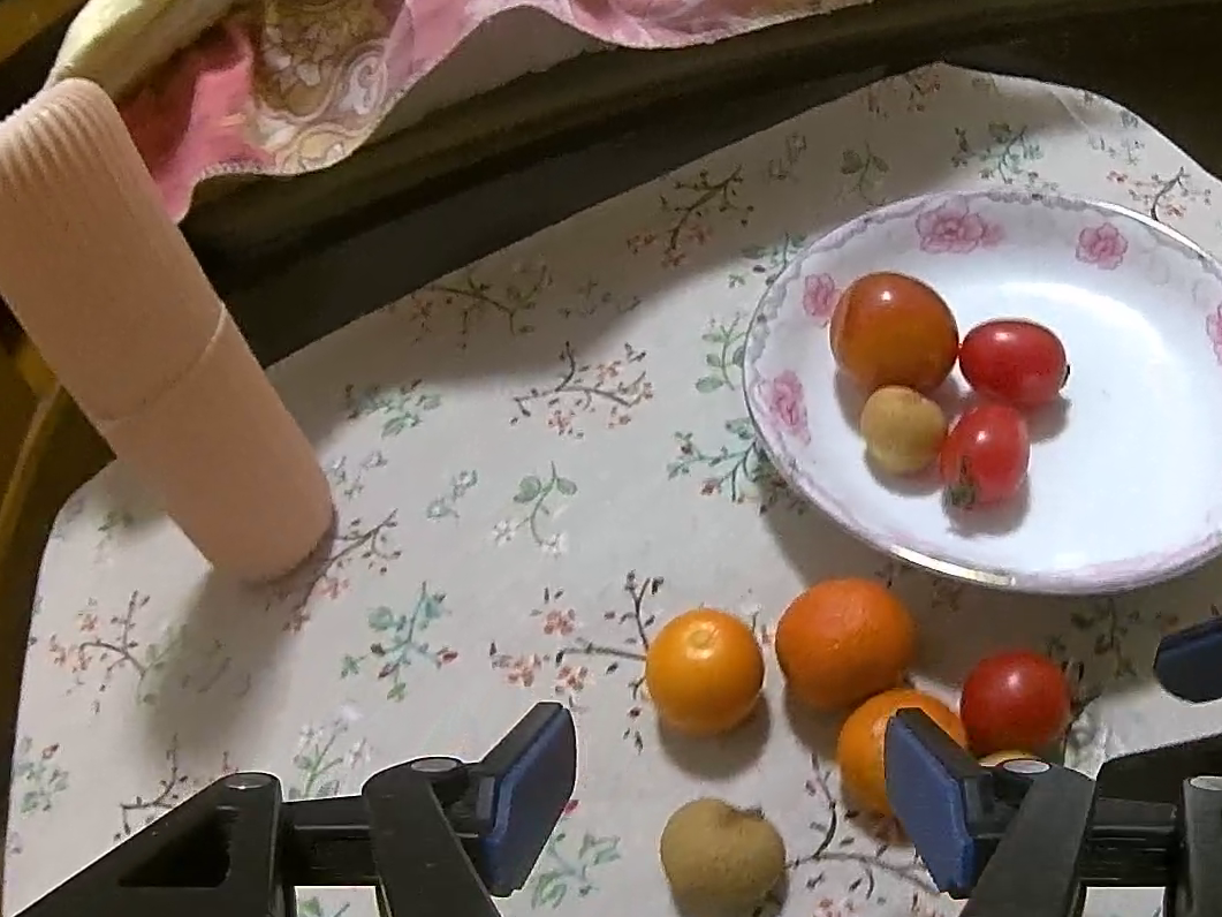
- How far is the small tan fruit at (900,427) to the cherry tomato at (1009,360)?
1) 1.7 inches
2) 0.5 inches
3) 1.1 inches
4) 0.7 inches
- 1) 1.7 inches
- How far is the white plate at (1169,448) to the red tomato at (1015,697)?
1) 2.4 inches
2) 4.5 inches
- 2) 4.5 inches
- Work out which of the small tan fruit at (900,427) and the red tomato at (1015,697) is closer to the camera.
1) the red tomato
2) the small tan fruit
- 1) the red tomato
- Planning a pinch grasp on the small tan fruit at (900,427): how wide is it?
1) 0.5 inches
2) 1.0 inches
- 2) 1.0 inches
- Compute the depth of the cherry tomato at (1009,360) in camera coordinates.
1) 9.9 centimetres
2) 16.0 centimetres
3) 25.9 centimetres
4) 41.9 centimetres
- 3) 25.9 centimetres
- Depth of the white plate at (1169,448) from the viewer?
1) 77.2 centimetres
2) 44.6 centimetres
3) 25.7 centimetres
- 3) 25.7 centimetres
